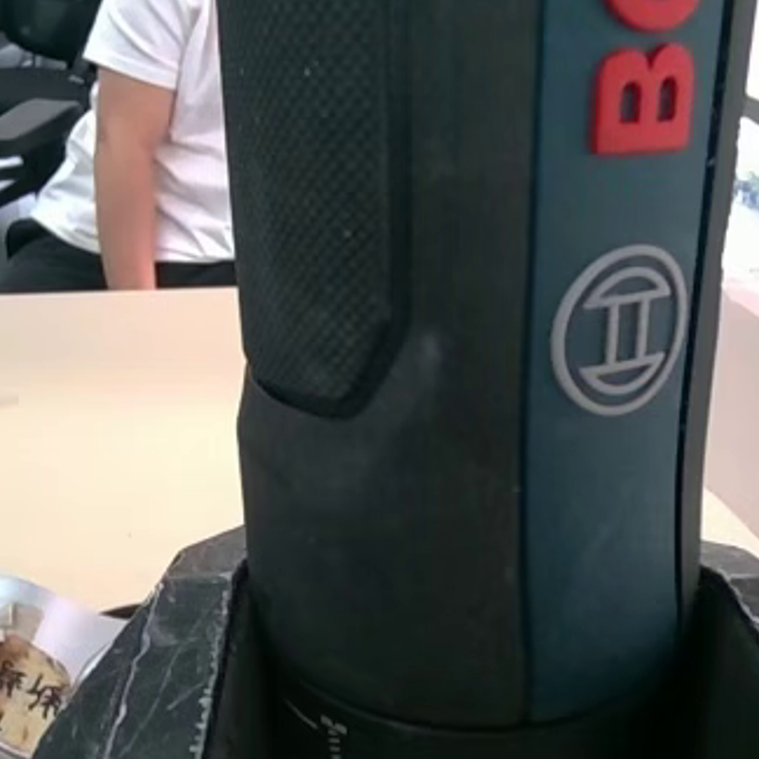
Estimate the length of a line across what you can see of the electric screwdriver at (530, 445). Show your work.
Actual size: about 3.4 cm
Endpoints: (240, 445), (701, 445)
Apparent size = 701 - 240 = 461 px
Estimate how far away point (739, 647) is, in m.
0.070
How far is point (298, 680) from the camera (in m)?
0.073
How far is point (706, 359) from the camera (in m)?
0.065
